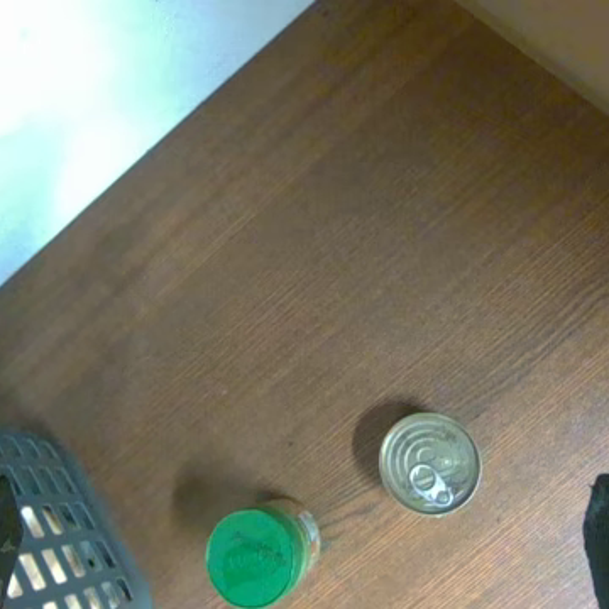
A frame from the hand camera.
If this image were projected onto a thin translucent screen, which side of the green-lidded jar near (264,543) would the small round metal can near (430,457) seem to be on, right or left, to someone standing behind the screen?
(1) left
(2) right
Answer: (1)
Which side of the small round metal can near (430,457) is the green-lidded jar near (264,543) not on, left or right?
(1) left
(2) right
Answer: (2)
